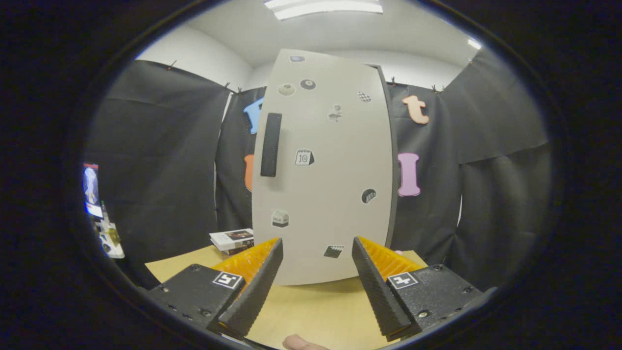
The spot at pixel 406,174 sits 88.4 cm from the camera.
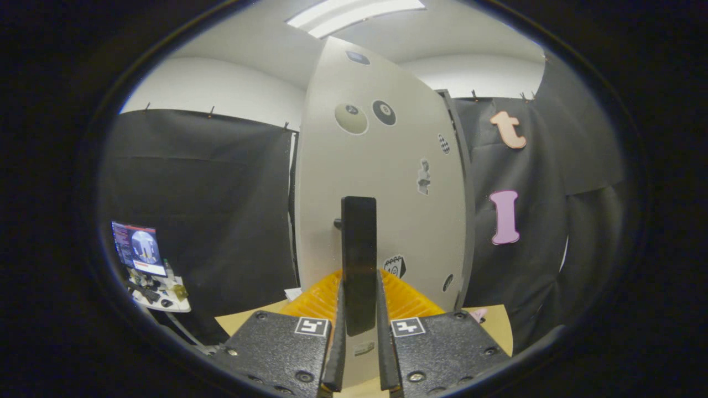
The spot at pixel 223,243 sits 81.6 cm from the camera.
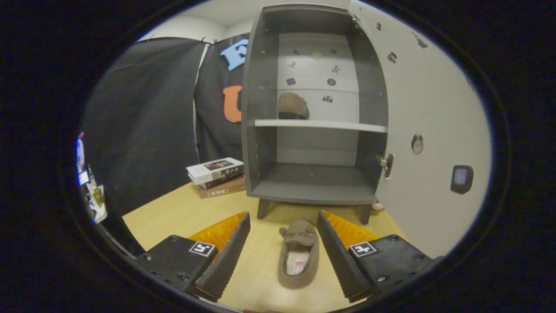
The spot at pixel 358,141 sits 52.5 cm from the camera.
